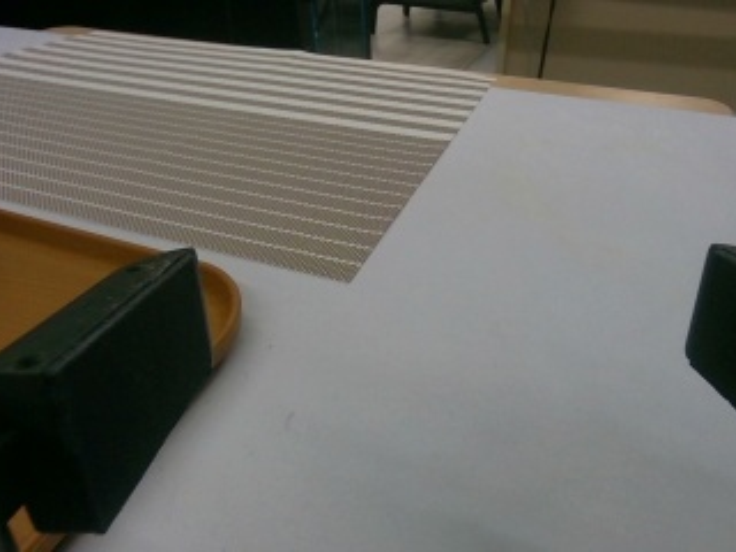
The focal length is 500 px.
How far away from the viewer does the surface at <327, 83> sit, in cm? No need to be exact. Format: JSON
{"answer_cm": 42}
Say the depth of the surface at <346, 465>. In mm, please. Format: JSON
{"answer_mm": 151}
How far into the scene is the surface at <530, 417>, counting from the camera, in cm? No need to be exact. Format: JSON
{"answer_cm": 16}
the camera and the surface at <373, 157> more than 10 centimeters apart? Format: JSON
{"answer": true}
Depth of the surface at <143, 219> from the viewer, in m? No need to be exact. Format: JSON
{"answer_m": 0.26}
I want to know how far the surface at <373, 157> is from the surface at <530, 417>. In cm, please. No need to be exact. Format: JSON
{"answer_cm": 20}
